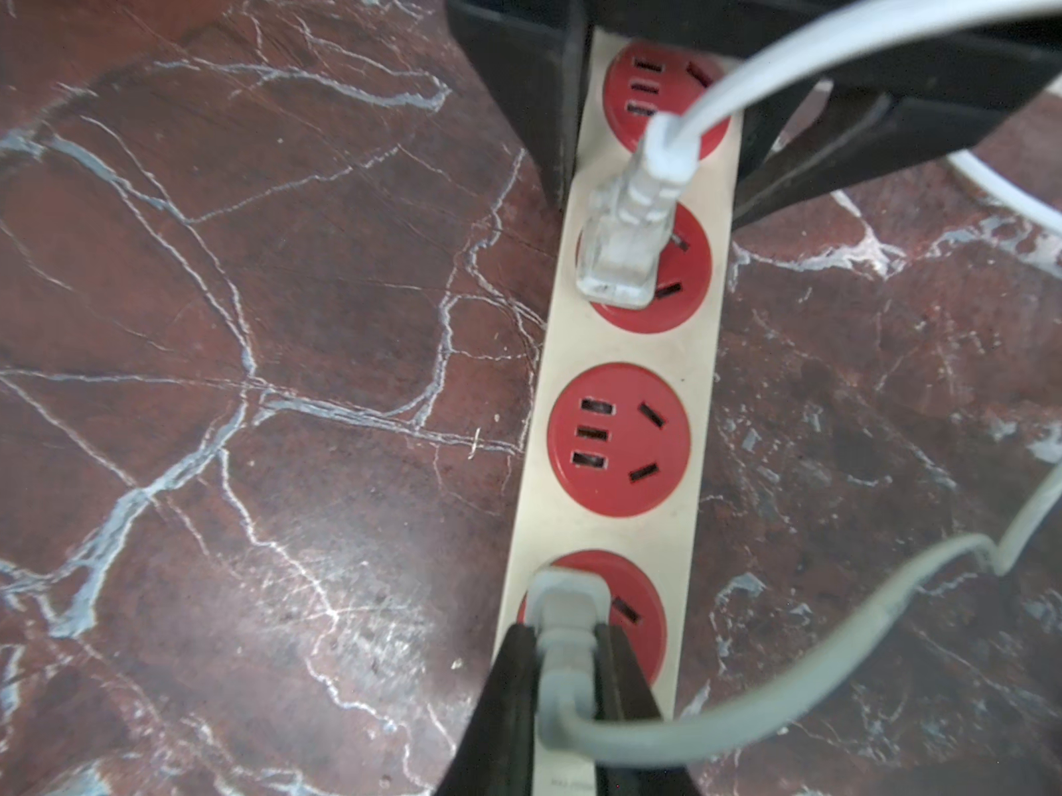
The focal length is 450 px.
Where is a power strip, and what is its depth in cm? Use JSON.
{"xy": [558, 529], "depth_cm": 11.0}
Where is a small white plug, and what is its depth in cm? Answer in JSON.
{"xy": [634, 200], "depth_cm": 8.7}
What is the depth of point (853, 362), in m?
0.156
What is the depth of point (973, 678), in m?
0.148
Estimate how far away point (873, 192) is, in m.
0.163
